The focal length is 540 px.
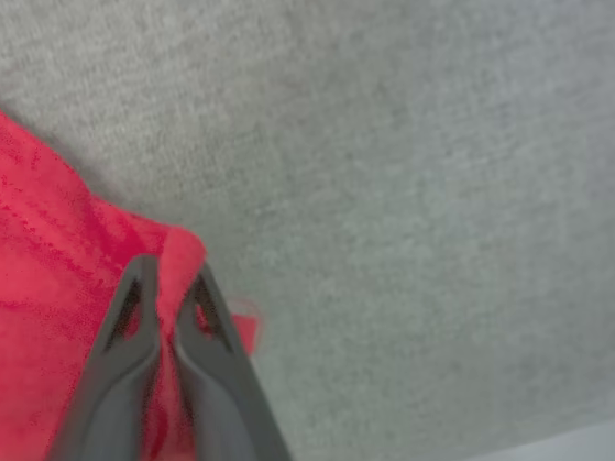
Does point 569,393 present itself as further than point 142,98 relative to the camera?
Yes

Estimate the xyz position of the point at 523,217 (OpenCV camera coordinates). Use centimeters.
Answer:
(4.8, -0.3, 14.0)

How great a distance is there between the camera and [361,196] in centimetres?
13.2

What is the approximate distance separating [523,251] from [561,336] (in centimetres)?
2.4

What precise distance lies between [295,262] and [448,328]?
4.0cm

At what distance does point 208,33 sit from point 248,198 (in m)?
0.038

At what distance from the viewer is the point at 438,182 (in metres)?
0.134

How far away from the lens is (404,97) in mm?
129

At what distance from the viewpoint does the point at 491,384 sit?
5.80 inches

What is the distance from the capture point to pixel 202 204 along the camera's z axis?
4.93 inches

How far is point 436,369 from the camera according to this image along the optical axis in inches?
5.66

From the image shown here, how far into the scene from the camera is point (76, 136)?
117 mm

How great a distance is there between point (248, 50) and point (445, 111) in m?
0.046

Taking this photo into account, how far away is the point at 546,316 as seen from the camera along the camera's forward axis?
146 millimetres

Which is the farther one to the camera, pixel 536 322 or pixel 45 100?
pixel 536 322

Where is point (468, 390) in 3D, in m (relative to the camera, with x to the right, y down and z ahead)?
(0.038, 0.039, 0.146)

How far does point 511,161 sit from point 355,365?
59 millimetres

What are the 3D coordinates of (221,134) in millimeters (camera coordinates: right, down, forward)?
(-19, -22, 123)

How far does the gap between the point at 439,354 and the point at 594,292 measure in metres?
0.038

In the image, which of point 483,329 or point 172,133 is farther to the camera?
point 483,329

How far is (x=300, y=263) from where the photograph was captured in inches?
5.22
